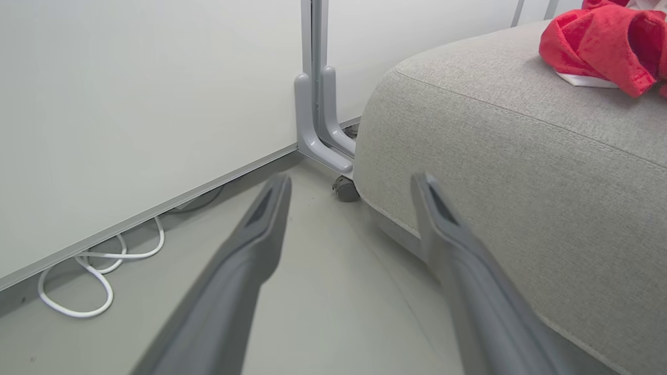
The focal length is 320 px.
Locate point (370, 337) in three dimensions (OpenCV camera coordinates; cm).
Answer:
(5.7, 22.2, 48.6)

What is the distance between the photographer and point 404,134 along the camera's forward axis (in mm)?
420

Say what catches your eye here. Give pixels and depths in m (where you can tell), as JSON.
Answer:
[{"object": "looped white cable", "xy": [99, 267]}, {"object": "red clothing", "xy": [647, 45], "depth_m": 0.267}]

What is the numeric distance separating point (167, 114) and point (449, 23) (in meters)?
0.879

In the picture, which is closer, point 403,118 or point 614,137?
point 614,137

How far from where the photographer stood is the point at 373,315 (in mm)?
513

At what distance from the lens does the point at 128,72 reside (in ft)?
1.492

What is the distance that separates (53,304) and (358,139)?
54.1 cm

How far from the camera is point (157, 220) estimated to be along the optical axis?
2.163ft

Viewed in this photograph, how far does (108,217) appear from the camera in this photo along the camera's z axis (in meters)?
0.539

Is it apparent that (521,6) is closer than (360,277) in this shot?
No

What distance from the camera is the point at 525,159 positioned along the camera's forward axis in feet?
1.028

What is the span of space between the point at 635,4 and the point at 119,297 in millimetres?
820

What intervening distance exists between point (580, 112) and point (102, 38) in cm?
57.8

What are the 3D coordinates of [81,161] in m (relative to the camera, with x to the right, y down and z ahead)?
(-0.358, -0.037, 0.472)

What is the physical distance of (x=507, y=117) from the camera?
1.070 feet

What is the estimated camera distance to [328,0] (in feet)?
2.057

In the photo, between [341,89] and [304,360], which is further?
[341,89]
